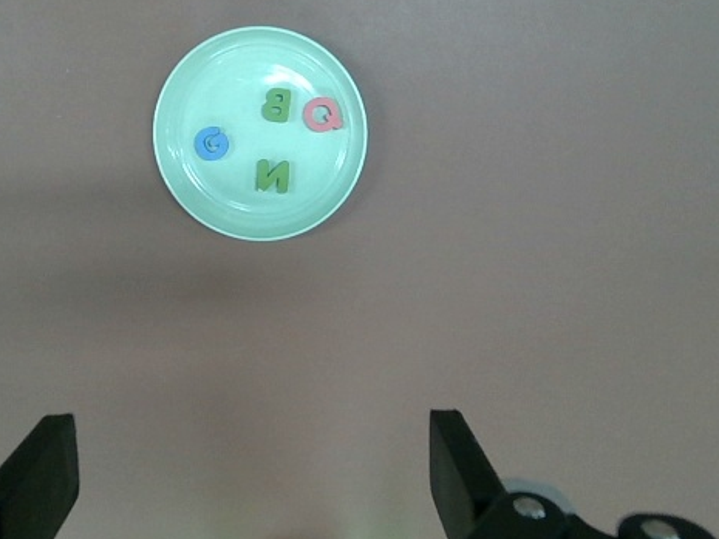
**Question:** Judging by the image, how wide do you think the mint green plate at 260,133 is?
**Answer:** I'd put it at 19.8 centimetres.

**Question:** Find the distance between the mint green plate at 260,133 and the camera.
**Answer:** The camera is 57.5 centimetres from the mint green plate at 260,133.

